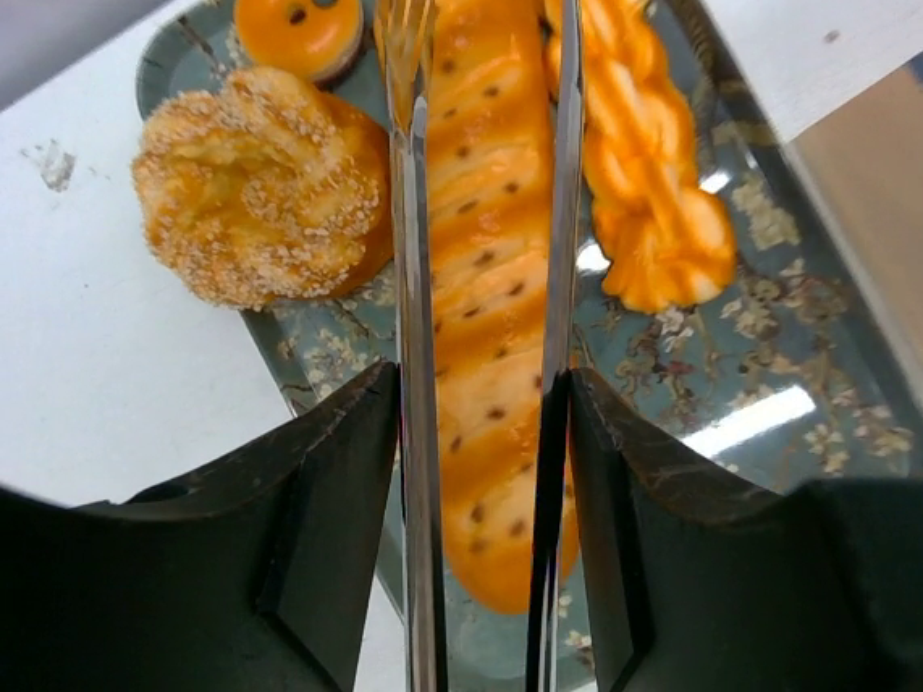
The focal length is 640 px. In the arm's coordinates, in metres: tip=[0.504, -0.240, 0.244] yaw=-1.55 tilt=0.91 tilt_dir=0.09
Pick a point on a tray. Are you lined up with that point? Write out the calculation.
Tray: at (778, 377)
Spot straight below the gripper: (527, 352)
Error right in the image ~ 0.136 m
Error up in the image ~ -0.016 m
Image right, in the arm's axes = (cos(yaw), sin(yaw)) = (cos(-1.55), sin(-1.55)) = (0.021, -1.000)
Image up, in the arm's axes = (-sin(yaw), cos(yaw)) = (1.000, 0.021)
Move = error right * image right + error up * image up = 0.136 * (0.021, -1.000) + (-0.016) * (1.000, 0.021) = (-0.013, -0.136) m
Goal = tip + move = (0.504, -0.240) + (-0.013, -0.136) = (0.491, -0.376) m
Length of the move = sqrt((-0.013)**2 + (-0.136)**2) = 0.137 m
Lined up (within 0.02 m)? 0.137 >= 0.02, so no
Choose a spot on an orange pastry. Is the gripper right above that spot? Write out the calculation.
Orange pastry: at (296, 5)
Spot straight below the gripper: (527, 352)
Error right in the image ~ -0.126 m
Error up in the image ~ 0.186 m
Image right, in the arm's axes = (cos(yaw), sin(yaw)) = (cos(-1.55), sin(-1.55)) = (0.021, -1.000)
Image up, in the arm's axes = (-sin(yaw), cos(yaw)) = (1.000, 0.021)
Move = error right * image right + error up * image up = -0.126 * (0.021, -1.000) + 0.186 * (1.000, 0.021) = (0.183, 0.130) m
Goal = tip + move = (0.504, -0.240) + (0.183, 0.130) = (0.687, -0.110) m
Length of the move = sqrt(0.183**2 + 0.130**2) = 0.224 m
Lined up (within 0.02 m)? 0.224 >= 0.02, so no
